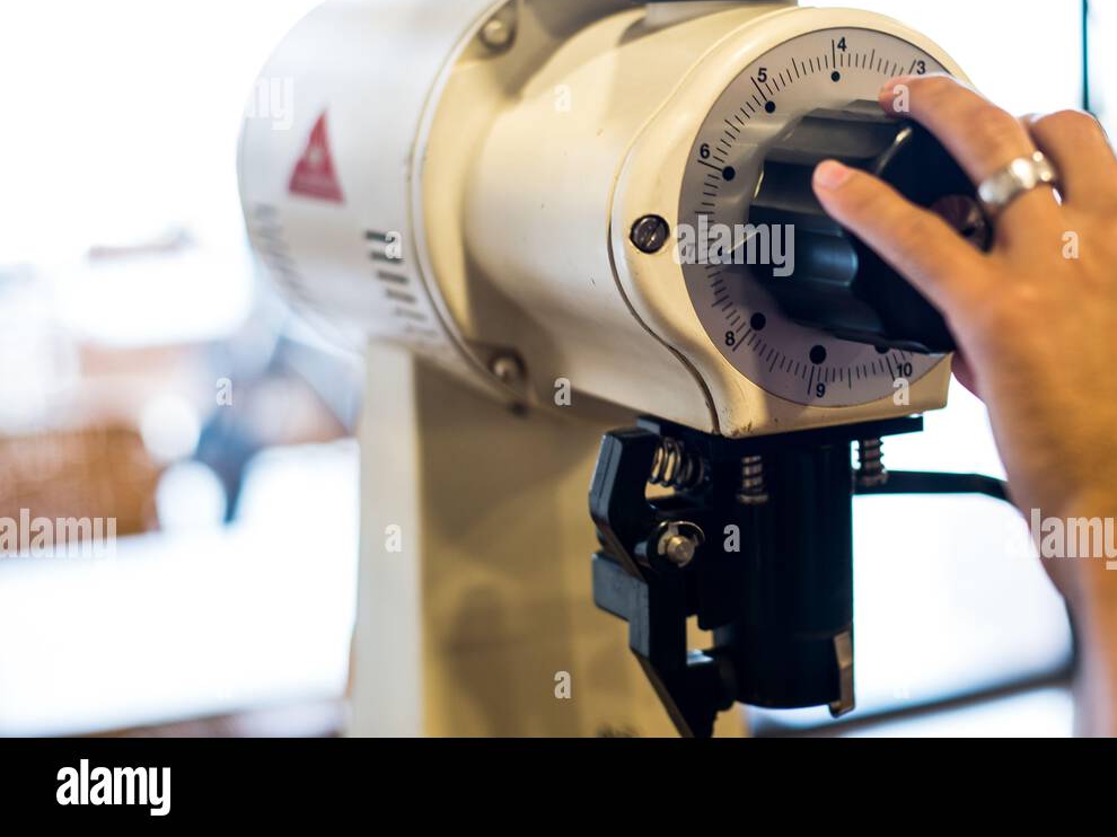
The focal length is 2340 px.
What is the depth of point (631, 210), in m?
0.659
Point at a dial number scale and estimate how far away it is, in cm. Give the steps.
Position in the image: (733, 193)
Edges: (777, 395), (792, 37)
Size in the image = sqrt((792 - 777)**2 + (395 - 37)**2) = 358 px
Physical size ~ 10.4 cm
Depth = focal length * physical size / size in the image = 2340 * 10.4 / 358 = 68.0 cm
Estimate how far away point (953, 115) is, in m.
0.647
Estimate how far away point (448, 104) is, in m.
0.772
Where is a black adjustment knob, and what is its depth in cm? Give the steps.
Position in the image: (842, 256)
Edges: (845, 106), (874, 344)
Size in the image = sqrt((874 - 845)**2 + (344 - 106)**2) = 240 px
Physical size ~ 6.7 cm
Depth = focal length * physical size / size in the image = 2340 * 6.7 / 240 = 65.3 cm
